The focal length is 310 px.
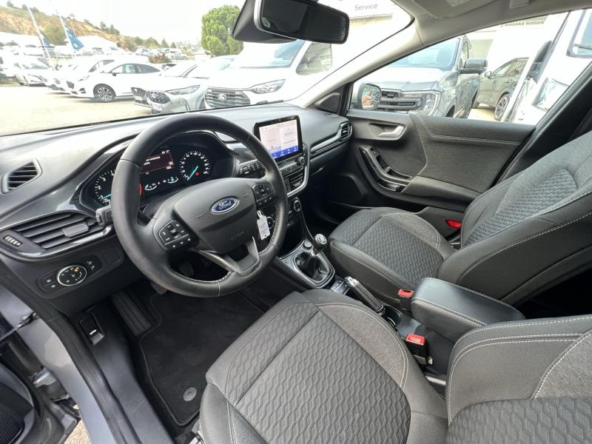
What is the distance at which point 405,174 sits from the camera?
6.88 ft

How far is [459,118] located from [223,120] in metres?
1.61

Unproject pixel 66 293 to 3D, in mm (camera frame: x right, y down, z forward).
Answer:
(-681, 212, 904)

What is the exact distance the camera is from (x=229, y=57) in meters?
2.05

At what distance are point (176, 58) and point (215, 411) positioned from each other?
60.8 inches

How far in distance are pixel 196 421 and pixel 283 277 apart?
0.69 meters

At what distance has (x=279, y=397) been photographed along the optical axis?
2.86 ft

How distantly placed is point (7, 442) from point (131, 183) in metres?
1.02

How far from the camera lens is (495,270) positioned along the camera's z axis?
3.13ft

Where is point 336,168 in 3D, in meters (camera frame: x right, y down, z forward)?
(0.30, -0.40, 2.30)

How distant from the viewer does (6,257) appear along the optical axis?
771 mm

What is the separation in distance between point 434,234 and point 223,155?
1.15 metres

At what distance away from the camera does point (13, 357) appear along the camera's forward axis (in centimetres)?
112

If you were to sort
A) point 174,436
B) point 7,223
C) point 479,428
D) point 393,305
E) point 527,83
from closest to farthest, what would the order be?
point 479,428 → point 7,223 → point 174,436 → point 393,305 → point 527,83

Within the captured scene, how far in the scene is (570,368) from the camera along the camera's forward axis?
54 cm

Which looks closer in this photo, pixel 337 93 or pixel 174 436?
pixel 174 436

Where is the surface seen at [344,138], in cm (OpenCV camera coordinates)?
(33, -58, 209)

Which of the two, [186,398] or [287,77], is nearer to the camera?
[186,398]

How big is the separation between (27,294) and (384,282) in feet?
4.01

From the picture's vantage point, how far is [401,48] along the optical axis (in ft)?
5.37

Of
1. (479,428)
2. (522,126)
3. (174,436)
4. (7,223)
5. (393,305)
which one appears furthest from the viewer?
(522,126)

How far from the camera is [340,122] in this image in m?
2.06

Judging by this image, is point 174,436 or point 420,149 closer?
point 174,436
